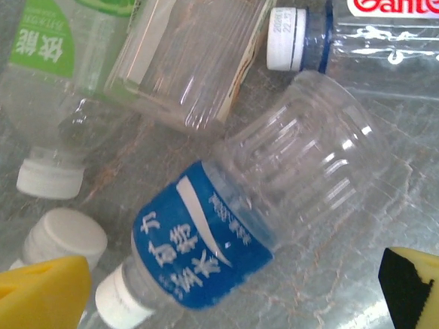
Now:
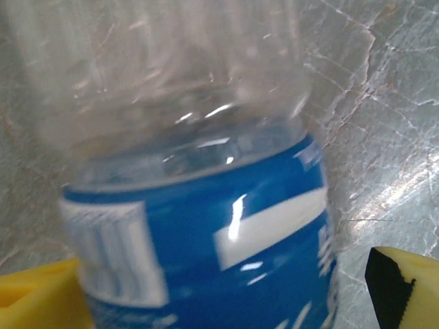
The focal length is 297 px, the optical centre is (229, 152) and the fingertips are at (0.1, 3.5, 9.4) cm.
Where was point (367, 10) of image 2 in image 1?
[407, 153]
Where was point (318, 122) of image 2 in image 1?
[375, 217]
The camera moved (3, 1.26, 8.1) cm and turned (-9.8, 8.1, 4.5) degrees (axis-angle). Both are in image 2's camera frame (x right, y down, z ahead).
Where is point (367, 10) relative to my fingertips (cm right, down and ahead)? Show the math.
Match in image 1: (407, 153)
Lens distortion: small
With the camera's turn undone = (407, 153) rotated by (9.8, -8.1, -4.5) degrees = (354, 92)
Parallax in y = 92 - 10 = 82 px
Pixels from centre = 92 - 152 = -60 px
Depth = (focal length * move down - pixels from centre * move ahead) / parallax = (297 * 1.26 - (-60) * 8.1) / 82 = (374.22 - (-486)) / 82 = 860.22 / 82 = 10.5 cm
Right of the camera = (x - centre x) * depth / focal length = (367 - 229) * 10.5 / 297 = 4.9 cm
Down from the camera = (y - centre y) * depth / focal length = (10 - 152) * 10.5 / 297 = -5.0 cm
From the fingertips = (right, down, depth) - fingertips = (4.9, -5.0, 10.5) - (0.1, 3.5, 9.4) = (4.8, -8.5, 1.1) cm
Between the fingers? no
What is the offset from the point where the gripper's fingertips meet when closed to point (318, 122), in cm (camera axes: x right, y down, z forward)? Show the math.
Match in image 1: (375, 217)
Lens distortion: small
With the camera's turn undone = (375, 217) rotated by (9.8, -8.1, -4.5) degrees = (326, 154)
Parallax in y = 154 - 122 = 32 px
Pixels from centre = 154 - 152 = 2 px
Depth = (focal length * move down - pixels from centre * move ahead) / parallax = (297 * 1.26 - 2 * 8.1) / 32 = (374.22 - 16.2) / 32 = 358.02 / 32 = 11.2 cm
Right of the camera = (x - centre x) * depth / focal length = (318 - 229) * 11.2 / 297 = 3.4 cm
Down from the camera = (y - centre y) * depth / focal length = (122 - 152) * 11.2 / 297 = -1.1 cm
From the fingertips = (right, down, depth) - fingertips = (3.4, -1.1, 11.2) - (0.1, 3.5, 9.4) = (3.3, -4.6, 1.8) cm
Between the fingers? no
